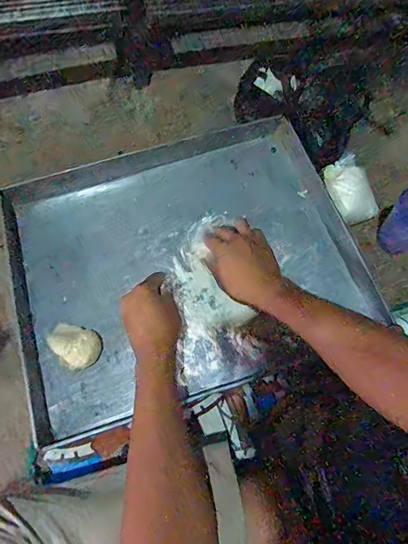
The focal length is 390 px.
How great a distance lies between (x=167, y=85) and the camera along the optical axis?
2.503ft

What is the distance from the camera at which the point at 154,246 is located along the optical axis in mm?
648

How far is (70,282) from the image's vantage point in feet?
2.038

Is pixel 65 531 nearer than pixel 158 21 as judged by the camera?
Yes

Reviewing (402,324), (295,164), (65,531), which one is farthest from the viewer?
(295,164)

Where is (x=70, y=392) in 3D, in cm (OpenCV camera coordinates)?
(-19.0, 17.2, 55.7)

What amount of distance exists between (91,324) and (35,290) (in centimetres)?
10.2

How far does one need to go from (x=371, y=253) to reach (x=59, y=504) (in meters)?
0.564

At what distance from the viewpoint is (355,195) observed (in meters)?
0.645

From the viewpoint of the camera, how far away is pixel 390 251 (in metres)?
0.642

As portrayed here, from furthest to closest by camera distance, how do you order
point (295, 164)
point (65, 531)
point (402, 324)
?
point (295, 164) → point (402, 324) → point (65, 531)

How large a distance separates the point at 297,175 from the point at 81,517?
0.570 meters

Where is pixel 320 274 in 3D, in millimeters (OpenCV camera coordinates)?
(187, 4, 632)

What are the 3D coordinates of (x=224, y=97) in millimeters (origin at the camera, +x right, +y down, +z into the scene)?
(39, -332, 749)

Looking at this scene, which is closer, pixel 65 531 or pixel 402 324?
pixel 65 531

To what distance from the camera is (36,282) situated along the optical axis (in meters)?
0.610

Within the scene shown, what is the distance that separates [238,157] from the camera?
703 millimetres

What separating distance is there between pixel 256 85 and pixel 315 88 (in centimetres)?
11.6

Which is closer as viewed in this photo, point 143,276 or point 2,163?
point 143,276

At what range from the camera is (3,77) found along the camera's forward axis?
69.8cm

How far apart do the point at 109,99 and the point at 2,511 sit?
2.294 feet

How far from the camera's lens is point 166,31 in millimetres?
715

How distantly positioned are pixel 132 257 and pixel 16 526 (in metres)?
0.388
